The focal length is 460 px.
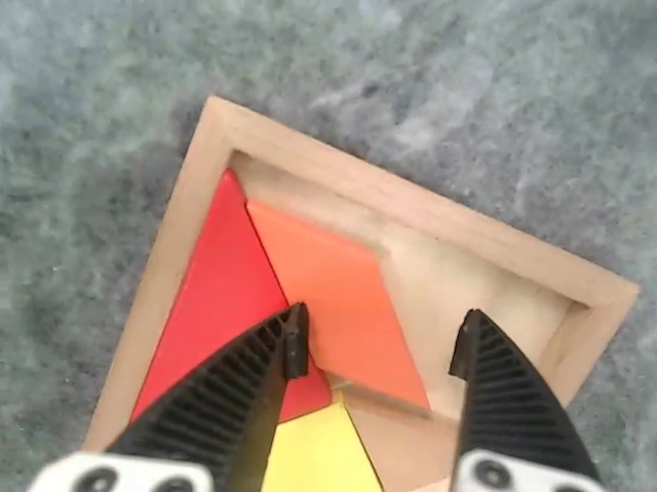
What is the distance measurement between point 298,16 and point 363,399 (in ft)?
0.350

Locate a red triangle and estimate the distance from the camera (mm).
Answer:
(209, 298), 127 mm

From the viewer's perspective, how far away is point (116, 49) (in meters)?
0.117

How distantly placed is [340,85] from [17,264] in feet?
0.334

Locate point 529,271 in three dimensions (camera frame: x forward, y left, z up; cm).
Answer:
(12.5, -5.1, -0.7)

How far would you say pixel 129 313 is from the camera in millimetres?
130

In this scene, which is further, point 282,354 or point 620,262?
point 620,262

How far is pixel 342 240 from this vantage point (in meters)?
0.129

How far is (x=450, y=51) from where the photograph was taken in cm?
11.9

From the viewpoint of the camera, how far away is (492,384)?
0.316 feet

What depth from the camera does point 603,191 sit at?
12.8 centimetres

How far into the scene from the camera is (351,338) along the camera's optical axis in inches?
5.29

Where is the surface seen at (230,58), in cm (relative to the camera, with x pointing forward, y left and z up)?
(11.8, 2.7, 4.8)

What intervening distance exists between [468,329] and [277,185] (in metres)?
0.062

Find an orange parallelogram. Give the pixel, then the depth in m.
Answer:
(345, 298), 0.132 m

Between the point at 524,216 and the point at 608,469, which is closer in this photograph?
the point at 524,216

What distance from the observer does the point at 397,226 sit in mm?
129

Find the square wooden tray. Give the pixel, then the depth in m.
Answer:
[411,209], 0.120 m

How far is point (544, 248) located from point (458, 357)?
0.037 meters
